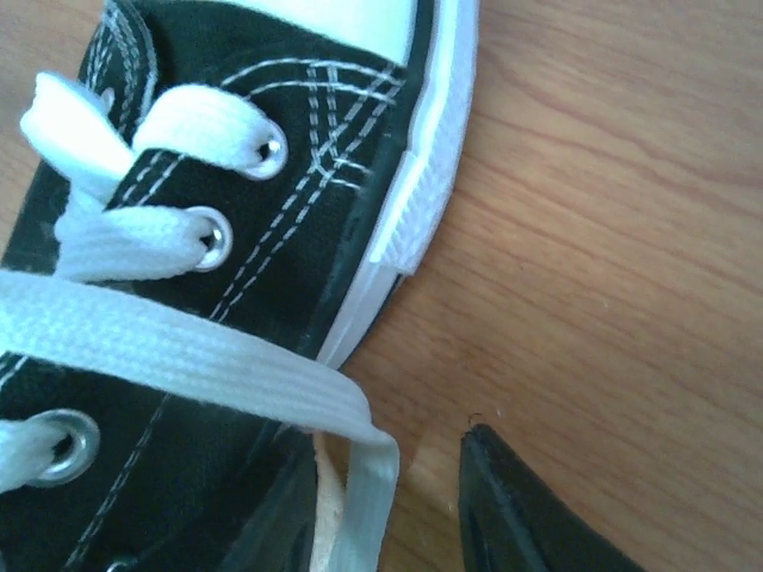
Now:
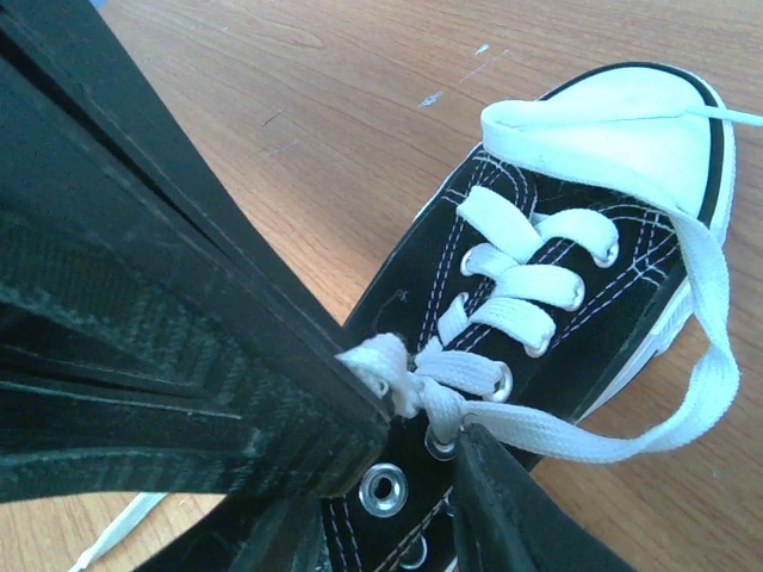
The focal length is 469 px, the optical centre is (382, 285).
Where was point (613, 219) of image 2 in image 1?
[253, 94]
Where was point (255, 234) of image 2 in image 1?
moved
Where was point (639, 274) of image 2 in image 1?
[327, 176]
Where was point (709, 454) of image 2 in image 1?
[491, 389]
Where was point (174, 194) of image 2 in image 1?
moved
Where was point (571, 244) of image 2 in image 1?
[177, 158]
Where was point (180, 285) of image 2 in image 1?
moved
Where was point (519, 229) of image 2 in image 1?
[100, 145]
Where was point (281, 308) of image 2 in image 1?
moved
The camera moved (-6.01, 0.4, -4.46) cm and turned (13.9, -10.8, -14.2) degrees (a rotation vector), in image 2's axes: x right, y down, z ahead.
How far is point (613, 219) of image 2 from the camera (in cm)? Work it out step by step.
Same point in image 1: (253, 94)
Lens distortion: small
Corrected for the turn = (253, 94) rotated by (-13.9, 10.8, 14.2) degrees = (382, 207)
Shift in x = 382 - 613 = -231 px
Pixels from centre = 382 - 382 = 0 px
Depth = (focal length × move right - pixels from centre × move ahead) / shift = (469 × (-6.01) - 0 × (-4.46)) / (-231) = (-2818.69 - 0) / (-231) = -2818.69 / (-231) = 12.2 cm
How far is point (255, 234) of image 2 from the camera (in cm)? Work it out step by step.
Same point in image 1: it moved, so can't triangulate
Depth ≈ 6.1 cm
